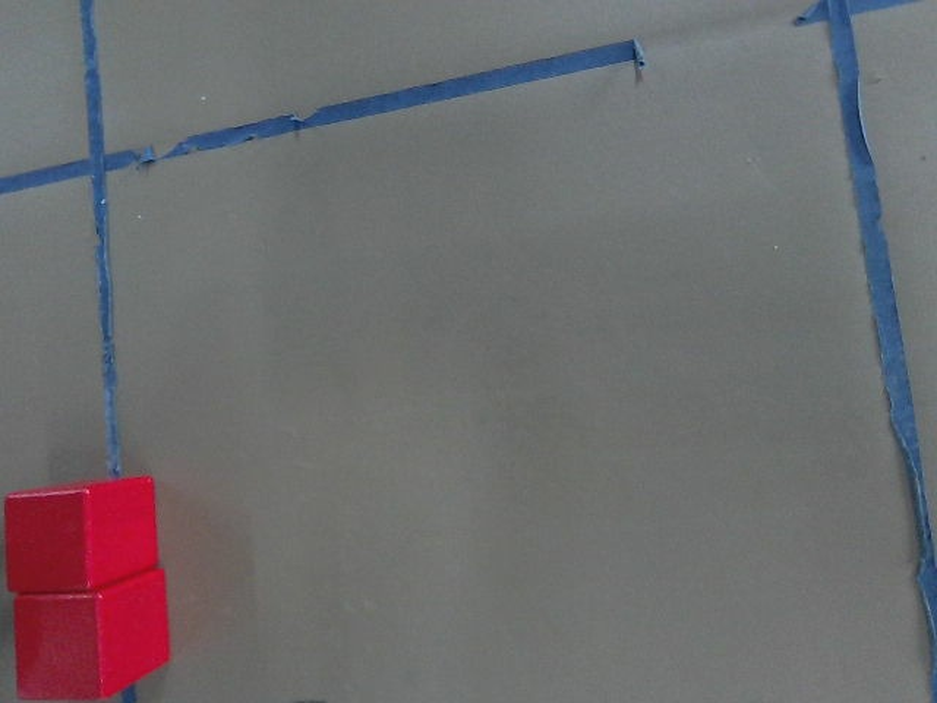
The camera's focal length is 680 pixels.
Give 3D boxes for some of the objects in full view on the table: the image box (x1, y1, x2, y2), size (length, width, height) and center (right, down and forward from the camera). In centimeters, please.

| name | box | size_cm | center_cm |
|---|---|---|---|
| red block | [4, 476, 158, 593] | [5.0, 4.7, 5.5] | [-19.5, 9.2, 35.0] |

